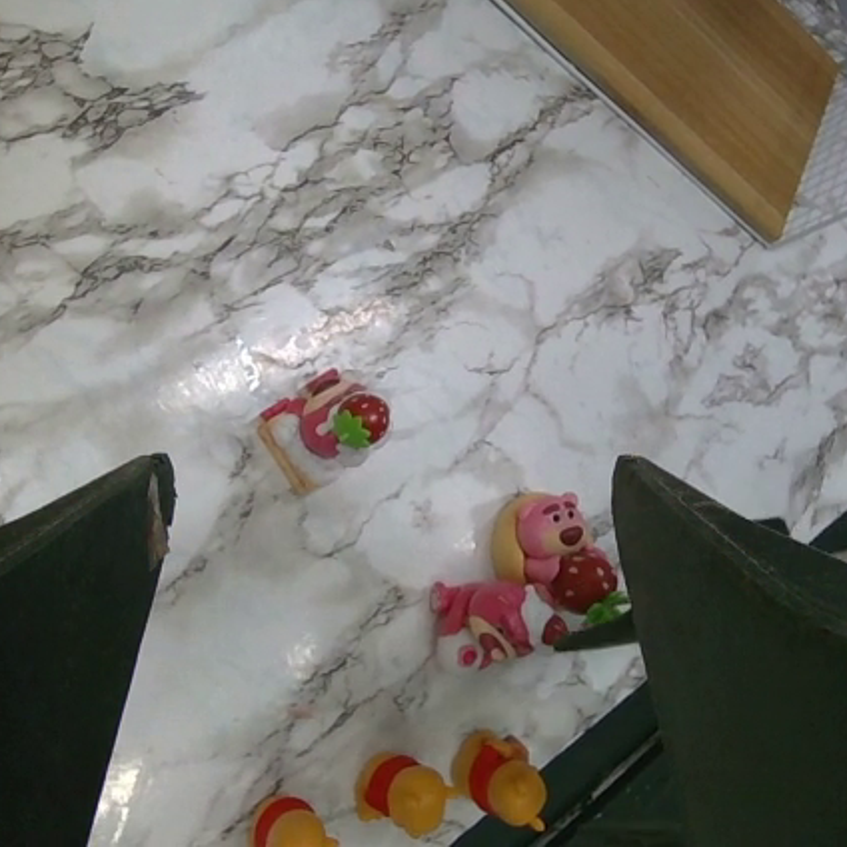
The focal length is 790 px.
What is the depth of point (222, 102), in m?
0.389
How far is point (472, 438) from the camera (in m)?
0.414
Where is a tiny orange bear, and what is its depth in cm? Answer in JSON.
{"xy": [494, 776], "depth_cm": 34.7}
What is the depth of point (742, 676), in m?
0.090
